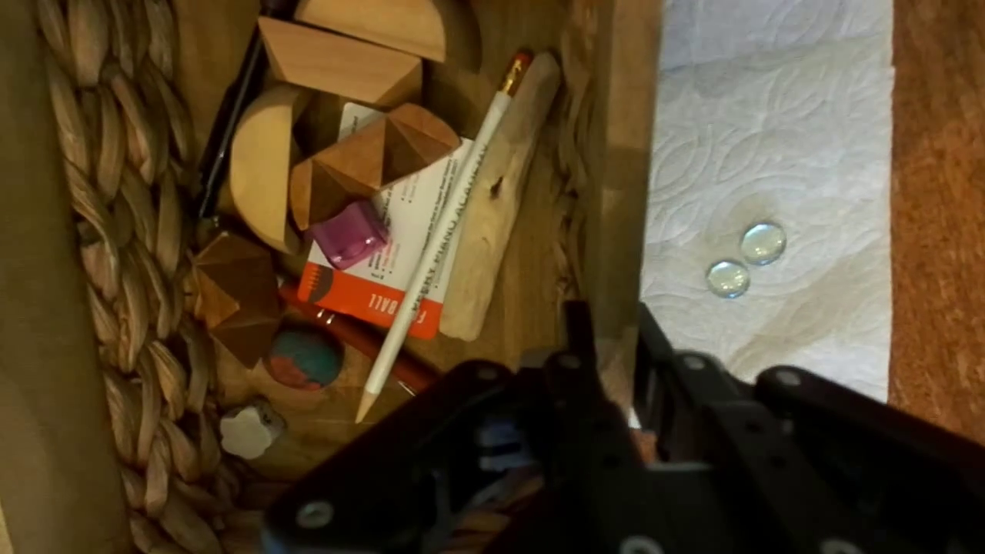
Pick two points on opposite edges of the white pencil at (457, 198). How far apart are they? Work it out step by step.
Real size ≈ 18.2 cm
Edge pixels: (359, 421), (522, 52)
Size in pixels = √((522 − 359)² + (421 − 52)²) = 403 px
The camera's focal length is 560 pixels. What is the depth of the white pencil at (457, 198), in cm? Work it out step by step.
Depth = focal length × real size ÷ size in pixels = 560 × 18.2 ÷ 403 = 25.3 cm
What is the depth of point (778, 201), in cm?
25.3
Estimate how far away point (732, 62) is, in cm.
24.0
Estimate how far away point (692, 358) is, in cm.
12.9
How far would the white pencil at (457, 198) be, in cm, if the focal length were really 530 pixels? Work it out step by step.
Depth = focal length × real size ÷ size in pixels = 530 × 18.2 ÷ 403 = 23.9 cm
